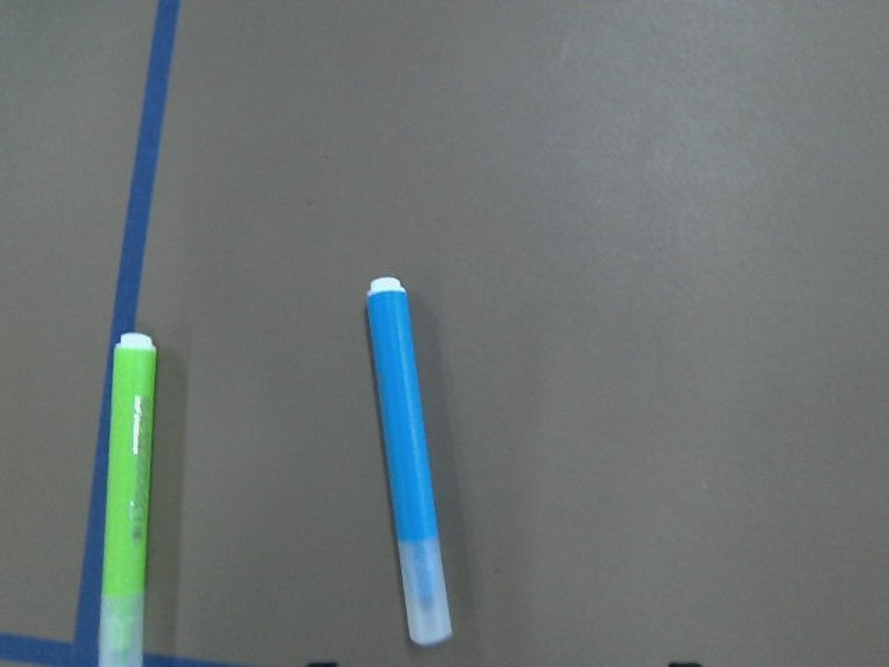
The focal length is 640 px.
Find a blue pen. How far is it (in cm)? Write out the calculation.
Pixel: (386, 298)
Endpoints: (387, 463), (426, 458)
Size in pixels = √((426 - 387)² + (463 - 458)²) = 39 px
True size ≈ 1.4 cm
Depth = focal length · true size / size in pixels = 640 · 1.4 / 39 = 23.0 cm
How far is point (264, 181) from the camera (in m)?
0.271
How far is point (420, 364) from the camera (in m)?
0.256
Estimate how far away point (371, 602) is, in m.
0.246
